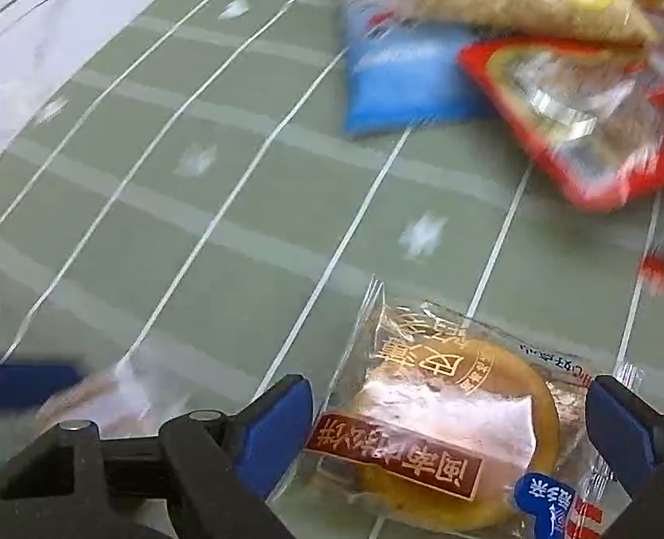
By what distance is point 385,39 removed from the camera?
0.779ft

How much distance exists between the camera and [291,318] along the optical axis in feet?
0.614

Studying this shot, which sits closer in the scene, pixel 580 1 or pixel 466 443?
pixel 466 443

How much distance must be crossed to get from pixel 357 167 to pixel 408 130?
26 millimetres

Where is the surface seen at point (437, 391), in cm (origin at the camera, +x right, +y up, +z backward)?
(2.3, -2.8, -13.1)

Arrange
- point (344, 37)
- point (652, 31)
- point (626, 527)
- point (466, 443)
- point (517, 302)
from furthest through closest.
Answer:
point (344, 37) → point (652, 31) → point (517, 302) → point (466, 443) → point (626, 527)

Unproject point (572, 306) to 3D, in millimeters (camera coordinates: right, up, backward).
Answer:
(74, -12, -173)

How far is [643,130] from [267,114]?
0.148 meters

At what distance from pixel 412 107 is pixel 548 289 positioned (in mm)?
91

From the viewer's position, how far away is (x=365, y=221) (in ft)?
0.666

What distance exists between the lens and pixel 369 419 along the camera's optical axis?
5.08 inches

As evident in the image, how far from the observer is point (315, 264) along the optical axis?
0.645 ft

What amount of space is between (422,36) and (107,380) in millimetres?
181

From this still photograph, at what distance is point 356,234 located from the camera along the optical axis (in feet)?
0.658

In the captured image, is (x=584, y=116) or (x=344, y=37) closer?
(x=584, y=116)

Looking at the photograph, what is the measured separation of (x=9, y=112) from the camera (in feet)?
0.928

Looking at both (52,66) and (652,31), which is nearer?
(652,31)

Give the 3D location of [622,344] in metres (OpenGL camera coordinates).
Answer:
(0.087, -0.024, -0.164)

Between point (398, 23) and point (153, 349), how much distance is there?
0.166 meters

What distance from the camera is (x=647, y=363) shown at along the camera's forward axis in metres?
0.158

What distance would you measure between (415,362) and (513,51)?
0.477 ft

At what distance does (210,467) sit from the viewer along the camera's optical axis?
0.261 feet

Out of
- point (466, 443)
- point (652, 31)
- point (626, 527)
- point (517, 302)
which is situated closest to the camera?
point (626, 527)
